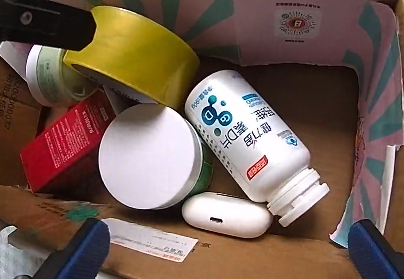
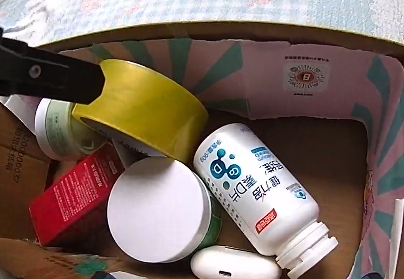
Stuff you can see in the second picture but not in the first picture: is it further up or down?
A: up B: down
A
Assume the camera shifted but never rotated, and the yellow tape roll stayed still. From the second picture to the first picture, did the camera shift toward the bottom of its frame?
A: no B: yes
B
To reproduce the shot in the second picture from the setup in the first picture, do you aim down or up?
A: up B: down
A
